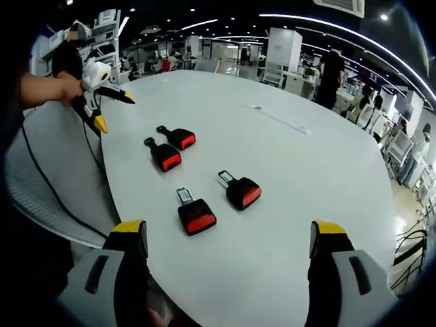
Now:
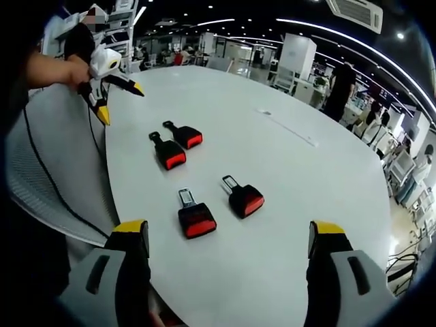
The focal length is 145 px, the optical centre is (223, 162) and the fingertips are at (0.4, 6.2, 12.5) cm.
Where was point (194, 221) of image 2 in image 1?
[194, 217]
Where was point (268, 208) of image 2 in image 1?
[266, 199]
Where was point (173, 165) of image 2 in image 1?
[169, 167]
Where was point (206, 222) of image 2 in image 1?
[206, 217]
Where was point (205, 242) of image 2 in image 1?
[206, 237]
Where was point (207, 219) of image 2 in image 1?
[206, 214]
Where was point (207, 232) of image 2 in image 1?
[207, 227]
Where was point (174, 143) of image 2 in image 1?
[168, 146]
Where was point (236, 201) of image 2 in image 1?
[233, 194]
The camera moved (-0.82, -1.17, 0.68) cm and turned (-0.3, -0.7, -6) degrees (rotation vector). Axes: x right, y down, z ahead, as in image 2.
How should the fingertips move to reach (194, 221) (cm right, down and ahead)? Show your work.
Same point in image 1: (194, 217)
Lens distortion: small
Without the rotation = (194, 217) rotated by (0.3, 0.7, 6) degrees = (190, 213)
Shift in y = 213 − 221 = -8 px, too small to triangulate
Depth by eye ≈ 20.6 cm
Right of the camera ≈ -4.4 cm
Down from the camera ≈ 9.2 cm
From the fingertips = (right, down, depth) − fingertips = (-4.4, 9.2, 20.6) − (0.4, 6.2, 12.5) = (-4.8, 3.0, 8.1) cm
Between the fingers? no
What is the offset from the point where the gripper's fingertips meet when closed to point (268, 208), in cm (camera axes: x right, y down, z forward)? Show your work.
Same point in image 1: (266, 199)
Lens distortion: small
Without the rotation = (266, 199) rotated by (0.3, 0.7, 6) degrees = (264, 203)
Shift in y = 203 − 208 = -5 px, too small to triangulate
Depth by eye ≈ 27.1 cm
Right of the camera ≈ 9.2 cm
Down from the camera ≈ 9.4 cm
From the fingertips = (right, down, depth) − fingertips = (9.2, 9.4, 27.1) − (0.4, 6.2, 12.5) = (8.8, 3.2, 14.6) cm
Between the fingers? no
